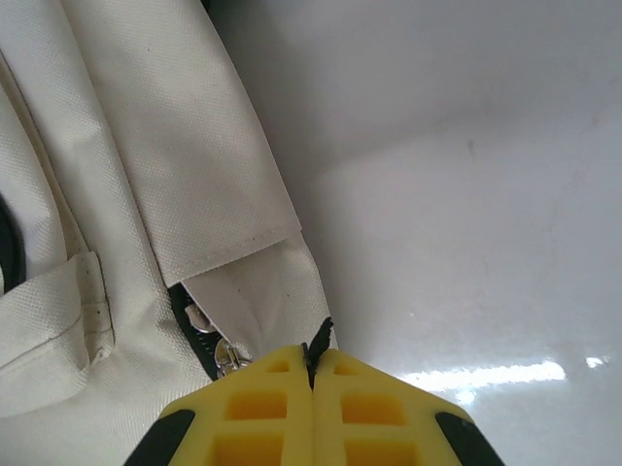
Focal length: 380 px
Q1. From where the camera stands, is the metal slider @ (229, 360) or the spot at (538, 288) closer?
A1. The metal slider @ (229, 360) is closer to the camera.

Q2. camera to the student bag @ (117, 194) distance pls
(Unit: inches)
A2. Its depth is about 4.7 inches.

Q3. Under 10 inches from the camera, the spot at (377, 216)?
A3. Yes

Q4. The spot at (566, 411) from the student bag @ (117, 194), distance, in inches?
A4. That's roughly 7.2 inches.

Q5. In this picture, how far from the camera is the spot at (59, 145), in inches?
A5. It's about 4.9 inches away.

